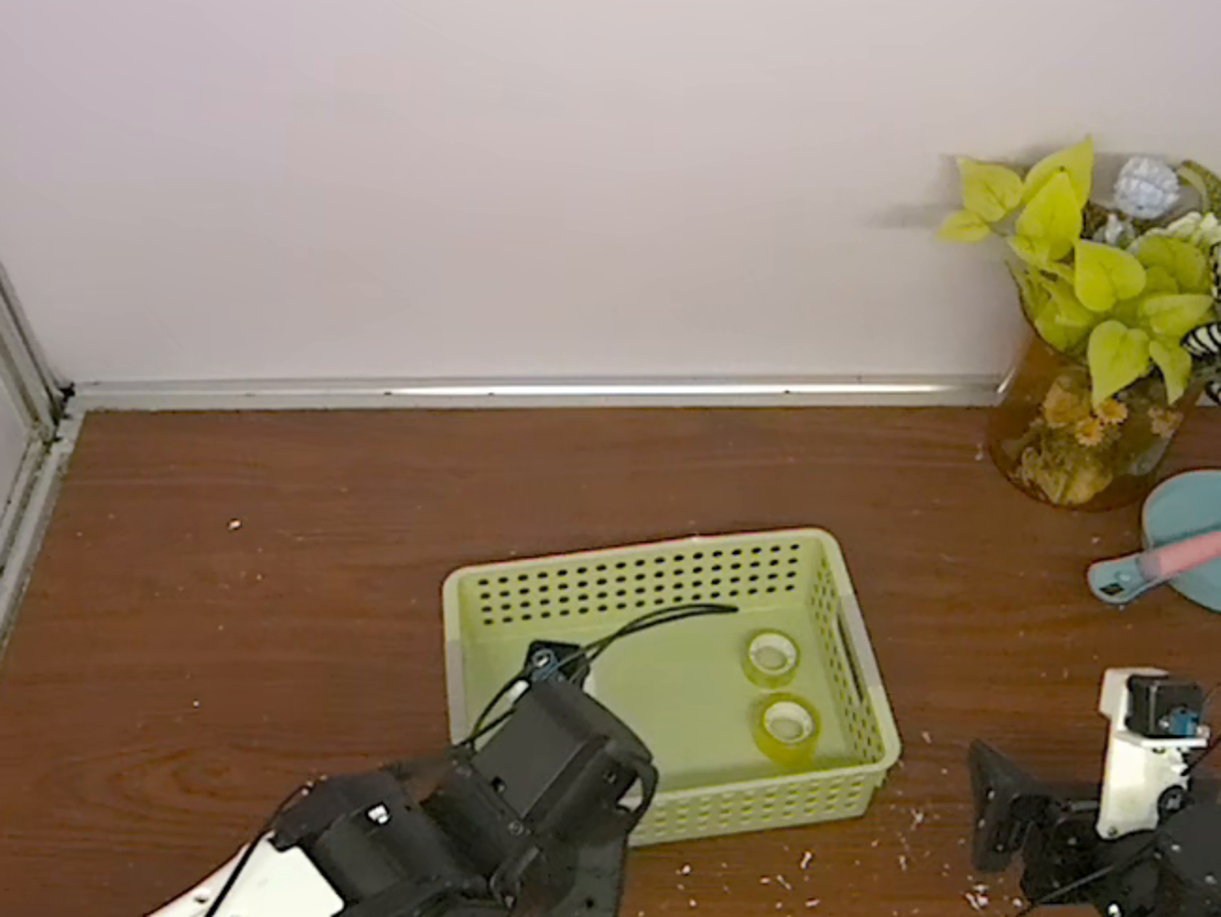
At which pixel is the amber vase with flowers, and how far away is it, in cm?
(1071, 444), 110.4 cm
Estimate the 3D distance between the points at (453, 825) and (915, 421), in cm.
72.9
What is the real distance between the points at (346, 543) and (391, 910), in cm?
63.8
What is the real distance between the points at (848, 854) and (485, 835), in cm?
42.7
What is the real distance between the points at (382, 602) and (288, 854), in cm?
57.4
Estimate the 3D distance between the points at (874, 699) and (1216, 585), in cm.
34.9
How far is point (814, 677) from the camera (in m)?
1.04
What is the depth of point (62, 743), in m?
0.99
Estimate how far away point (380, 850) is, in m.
0.55
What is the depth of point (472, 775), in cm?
60.7
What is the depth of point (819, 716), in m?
1.01
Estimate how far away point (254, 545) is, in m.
1.13
